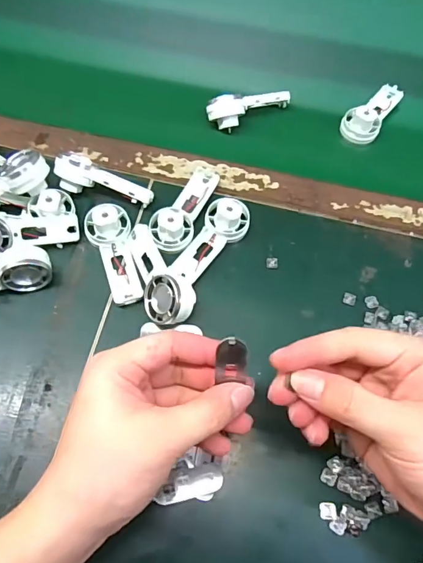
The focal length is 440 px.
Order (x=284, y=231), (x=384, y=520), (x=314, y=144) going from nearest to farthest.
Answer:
(x=384, y=520), (x=284, y=231), (x=314, y=144)

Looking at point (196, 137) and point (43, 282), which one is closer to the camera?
point (43, 282)

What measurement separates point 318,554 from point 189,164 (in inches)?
13.52

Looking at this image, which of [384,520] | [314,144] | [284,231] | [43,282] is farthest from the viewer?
[314,144]

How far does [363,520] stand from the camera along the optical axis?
318mm

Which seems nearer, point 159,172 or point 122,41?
point 159,172

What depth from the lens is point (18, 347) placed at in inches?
13.77

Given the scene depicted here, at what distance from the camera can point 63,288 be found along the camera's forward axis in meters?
0.37

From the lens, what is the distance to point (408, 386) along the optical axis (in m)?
0.24

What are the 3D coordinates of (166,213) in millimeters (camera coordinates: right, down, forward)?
(-39, -59, 377)

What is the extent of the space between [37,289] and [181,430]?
19.5 cm

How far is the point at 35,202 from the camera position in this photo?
1.230ft

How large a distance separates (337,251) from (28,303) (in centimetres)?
27.6

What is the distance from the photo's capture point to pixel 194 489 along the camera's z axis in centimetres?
31.5

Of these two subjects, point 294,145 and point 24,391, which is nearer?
point 24,391

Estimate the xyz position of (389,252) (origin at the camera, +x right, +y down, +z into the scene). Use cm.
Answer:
(16.3, -2.7, 40.7)

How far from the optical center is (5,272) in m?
0.34

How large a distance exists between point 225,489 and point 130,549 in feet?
0.24

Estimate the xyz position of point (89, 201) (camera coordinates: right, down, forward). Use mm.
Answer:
(-115, -76, 408)

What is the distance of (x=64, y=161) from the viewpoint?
0.39 meters

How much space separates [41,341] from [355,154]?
40.2 centimetres

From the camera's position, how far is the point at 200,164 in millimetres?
431

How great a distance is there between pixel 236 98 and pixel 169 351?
0.30 m
